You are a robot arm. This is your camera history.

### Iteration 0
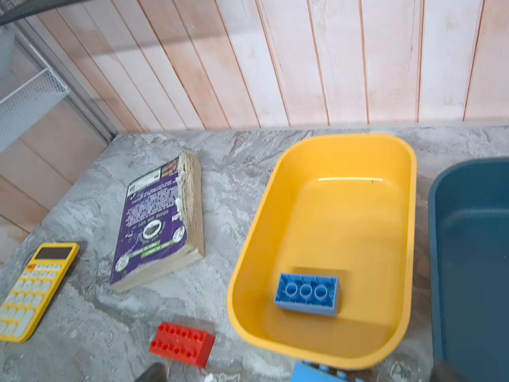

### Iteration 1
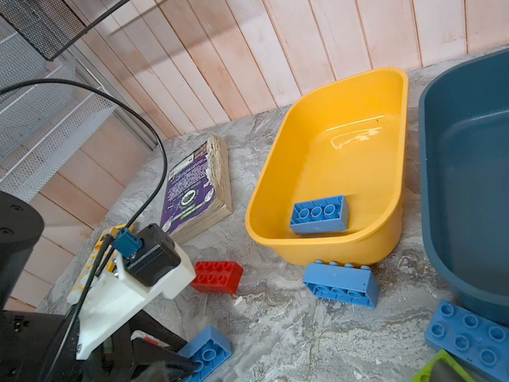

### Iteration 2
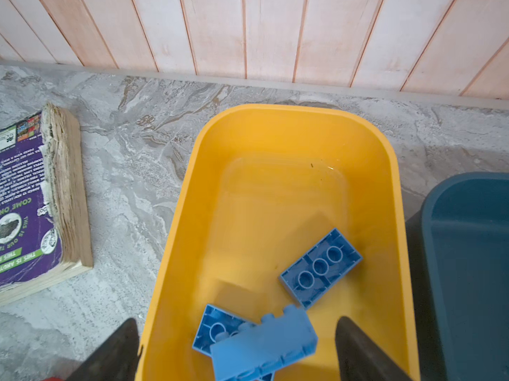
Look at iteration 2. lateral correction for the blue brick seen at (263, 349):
right
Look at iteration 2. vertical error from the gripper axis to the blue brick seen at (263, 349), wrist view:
6 centimeters down
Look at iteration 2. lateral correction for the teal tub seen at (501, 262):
right
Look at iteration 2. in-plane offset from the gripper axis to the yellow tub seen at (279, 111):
4 centimeters right and 6 centimeters up
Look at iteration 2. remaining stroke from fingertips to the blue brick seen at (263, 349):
3 centimeters
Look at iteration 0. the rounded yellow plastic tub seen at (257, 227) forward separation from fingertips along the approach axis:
21 centimeters
